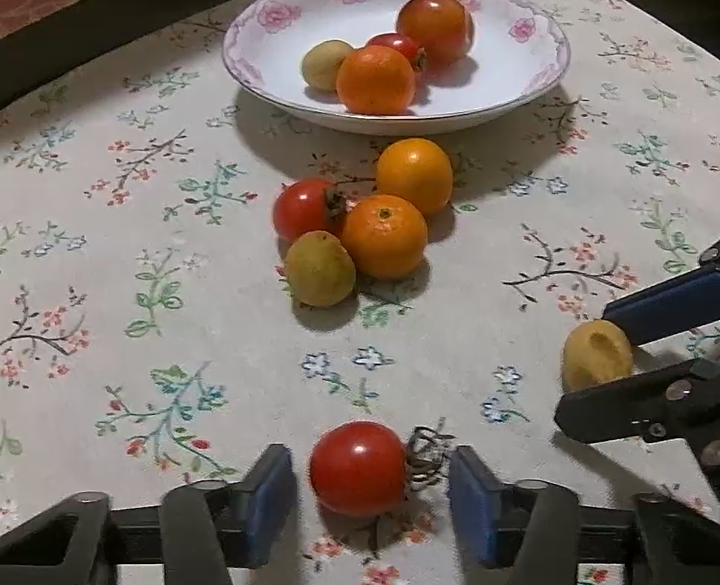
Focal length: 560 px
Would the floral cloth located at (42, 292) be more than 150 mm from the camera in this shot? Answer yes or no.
Yes.
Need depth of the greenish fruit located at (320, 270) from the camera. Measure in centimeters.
18.8 cm.
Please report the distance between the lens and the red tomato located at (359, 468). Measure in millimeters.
140 mm.
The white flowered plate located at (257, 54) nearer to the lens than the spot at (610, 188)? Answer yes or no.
No.
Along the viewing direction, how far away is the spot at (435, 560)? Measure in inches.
5.7 in.
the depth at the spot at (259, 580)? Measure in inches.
5.6 in.
